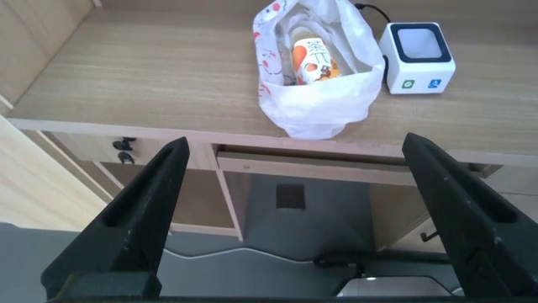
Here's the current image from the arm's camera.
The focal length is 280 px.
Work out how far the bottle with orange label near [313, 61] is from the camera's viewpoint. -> about 42.6 cm
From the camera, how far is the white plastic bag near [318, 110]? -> about 37.4 cm
